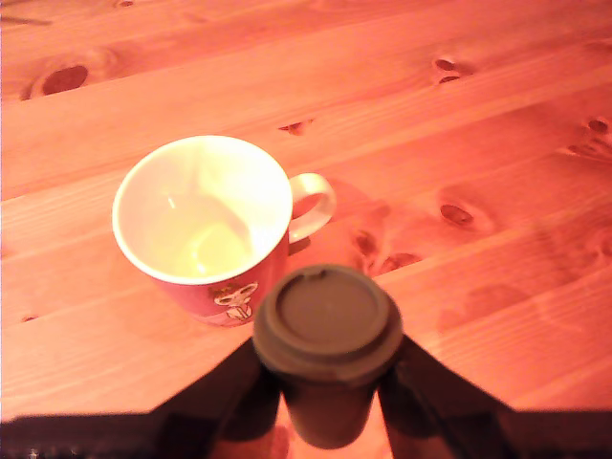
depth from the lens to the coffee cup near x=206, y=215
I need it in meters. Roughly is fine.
It's 0.27 meters away.
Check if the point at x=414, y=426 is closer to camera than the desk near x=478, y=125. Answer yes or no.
yes
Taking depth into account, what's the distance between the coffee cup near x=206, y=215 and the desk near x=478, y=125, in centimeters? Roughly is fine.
I get 22 centimeters.
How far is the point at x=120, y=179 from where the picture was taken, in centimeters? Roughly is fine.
That's 31 centimeters.
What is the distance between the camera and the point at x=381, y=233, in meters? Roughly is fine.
It's roughly 0.29 meters from the lens.
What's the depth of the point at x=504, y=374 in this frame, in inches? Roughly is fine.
I'd say 10 inches.
